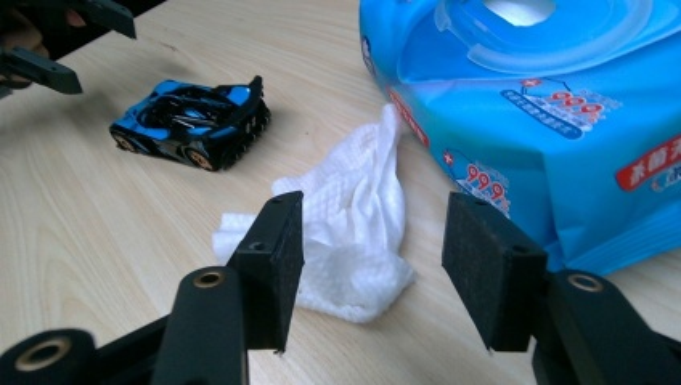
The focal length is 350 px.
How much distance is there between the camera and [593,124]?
113 millimetres

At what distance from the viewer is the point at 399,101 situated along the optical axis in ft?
0.646

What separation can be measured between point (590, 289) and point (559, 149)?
6.3cm

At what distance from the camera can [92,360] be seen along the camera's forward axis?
5.4cm

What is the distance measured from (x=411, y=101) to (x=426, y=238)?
0.225 feet

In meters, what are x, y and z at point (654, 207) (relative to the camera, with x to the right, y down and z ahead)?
(0.110, 0.005, 0.121)

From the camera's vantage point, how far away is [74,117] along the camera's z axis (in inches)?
14.08

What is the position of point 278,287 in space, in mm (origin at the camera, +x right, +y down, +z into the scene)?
(-12, 19, 71)

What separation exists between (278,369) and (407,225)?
3.47 inches

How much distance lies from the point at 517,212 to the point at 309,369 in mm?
106

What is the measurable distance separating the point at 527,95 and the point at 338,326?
0.400 feet

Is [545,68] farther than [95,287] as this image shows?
No

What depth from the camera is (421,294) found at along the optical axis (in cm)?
15.2

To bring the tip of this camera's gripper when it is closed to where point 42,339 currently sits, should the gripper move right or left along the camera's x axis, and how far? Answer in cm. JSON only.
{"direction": "left", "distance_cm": 5.5}

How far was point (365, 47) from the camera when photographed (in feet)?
0.756

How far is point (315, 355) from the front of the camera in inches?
5.75

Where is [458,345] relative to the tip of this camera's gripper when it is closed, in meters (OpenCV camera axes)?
(0.037, 0.053, 0.022)

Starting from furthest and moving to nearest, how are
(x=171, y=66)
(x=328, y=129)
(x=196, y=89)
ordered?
(x=171, y=66) → (x=196, y=89) → (x=328, y=129)

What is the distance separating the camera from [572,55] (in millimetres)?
144

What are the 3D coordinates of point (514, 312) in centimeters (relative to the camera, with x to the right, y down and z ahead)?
(3.6, 2.5, 7.2)

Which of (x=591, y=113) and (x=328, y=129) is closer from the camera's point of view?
(x=591, y=113)

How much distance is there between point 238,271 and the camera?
70 millimetres

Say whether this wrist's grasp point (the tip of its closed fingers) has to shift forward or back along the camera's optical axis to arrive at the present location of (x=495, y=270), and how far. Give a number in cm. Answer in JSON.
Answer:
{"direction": "back", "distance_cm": 3.9}

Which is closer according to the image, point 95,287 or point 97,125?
point 95,287

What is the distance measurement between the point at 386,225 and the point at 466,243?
0.227 ft

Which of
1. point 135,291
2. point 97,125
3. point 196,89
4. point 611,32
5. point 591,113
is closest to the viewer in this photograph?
point 591,113

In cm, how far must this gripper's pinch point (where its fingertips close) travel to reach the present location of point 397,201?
5.6
